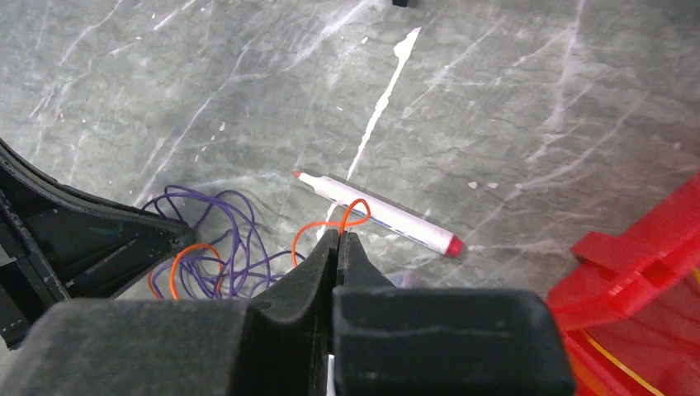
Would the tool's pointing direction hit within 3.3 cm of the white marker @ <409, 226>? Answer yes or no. no
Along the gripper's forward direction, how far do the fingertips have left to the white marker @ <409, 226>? I'd say 3.6 cm.
